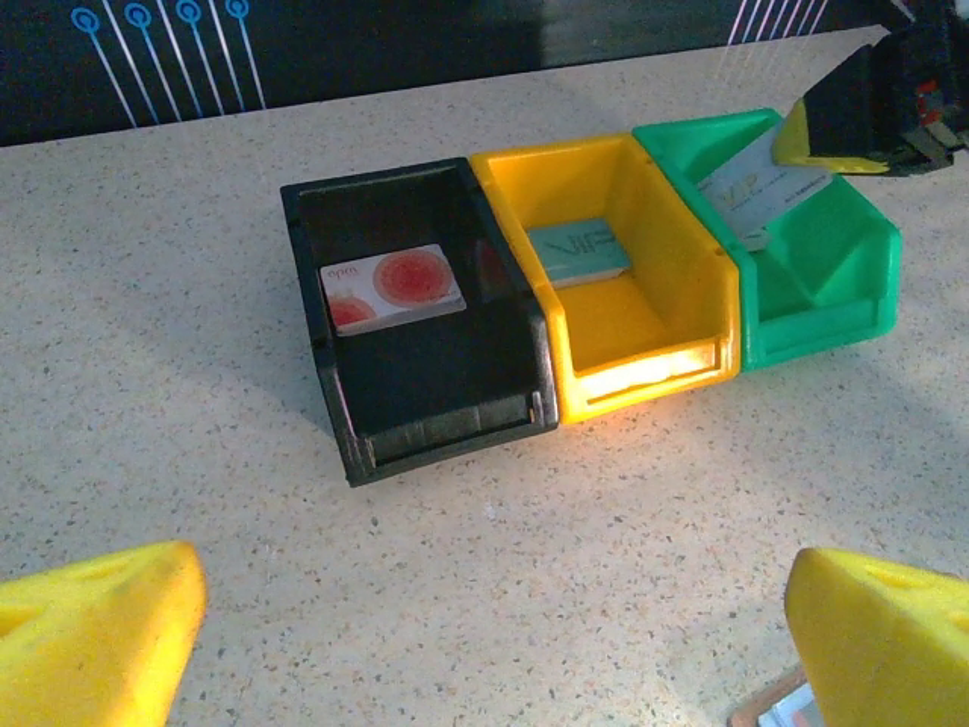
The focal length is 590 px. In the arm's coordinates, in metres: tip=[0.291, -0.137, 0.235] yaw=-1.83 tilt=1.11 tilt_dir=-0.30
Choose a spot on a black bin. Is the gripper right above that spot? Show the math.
Black bin: pixel (442, 386)
Where the gripper would land: (452, 718)
Gap right in the picture ≈ -0.014 m
Gap up in the picture ≈ 0.177 m
Picture right, in the arm's axes = (cos(yaw), sin(yaw)) = (cos(-1.83), sin(-1.83)) = (-0.256, -0.967)
Picture up, in the arm's axes = (-sin(yaw), cos(yaw)) = (0.967, -0.256)
Move = gap right × picture right + gap up × picture up = -0.014 × (-0.256, -0.967) + 0.177 × (0.967, -0.256) = (0.175, -0.032) m
Target = tip + move = (0.291, -0.137) + (0.175, -0.032) = (0.466, -0.169) m
Distance to move = √(0.175² + (-0.032)²) = 0.178 m
Lined up (within 0.02 m)? 0.178 ≥ 0.02, so no
